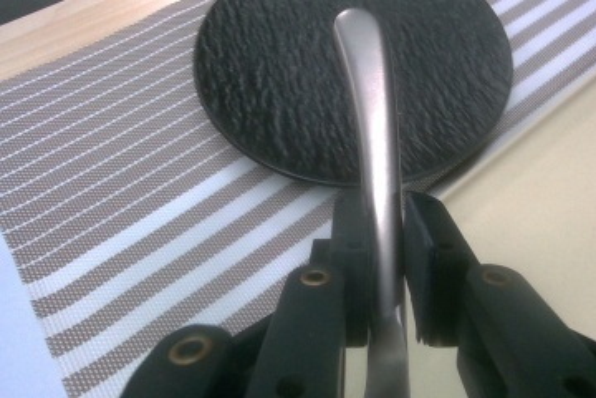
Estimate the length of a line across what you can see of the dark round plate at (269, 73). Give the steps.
Real size ≈ 19.0 cm
Edges: (199, 92), (507, 92)
Size in the image = 507 - 199 = 308 px
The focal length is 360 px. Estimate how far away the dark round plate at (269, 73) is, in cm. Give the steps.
Distance = focal length * real size / size in the image = 360 * 19.0 / 308 = 22.2 cm
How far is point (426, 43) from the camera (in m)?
0.254
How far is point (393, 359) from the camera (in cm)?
8.4
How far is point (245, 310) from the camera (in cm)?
19.0
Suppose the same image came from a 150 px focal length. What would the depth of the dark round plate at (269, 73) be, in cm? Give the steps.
Distance = focal length * real size / size in the image = 150 * 19.0 / 308 = 9.3 cm
